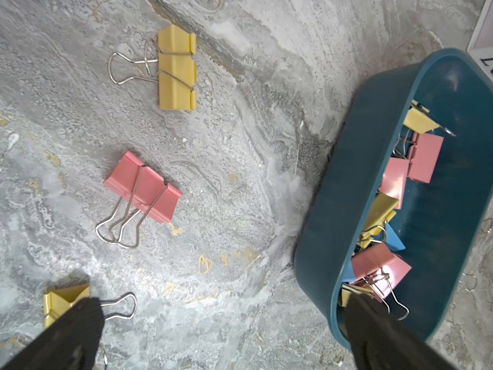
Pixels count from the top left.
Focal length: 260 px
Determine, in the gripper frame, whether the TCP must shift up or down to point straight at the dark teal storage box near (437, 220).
Down.
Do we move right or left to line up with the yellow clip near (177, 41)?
Left.
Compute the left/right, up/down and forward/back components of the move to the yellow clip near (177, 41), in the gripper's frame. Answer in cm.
Left: 3.0cm / up: 7.5cm / forward: 12.0cm.
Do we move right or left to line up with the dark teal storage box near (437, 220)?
Right.
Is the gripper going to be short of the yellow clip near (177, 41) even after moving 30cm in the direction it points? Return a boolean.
False
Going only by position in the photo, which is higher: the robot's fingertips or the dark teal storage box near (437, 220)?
The dark teal storage box near (437, 220).
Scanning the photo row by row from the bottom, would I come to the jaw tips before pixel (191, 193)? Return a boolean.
True.
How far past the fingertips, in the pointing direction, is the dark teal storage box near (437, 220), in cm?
About 15.8cm.
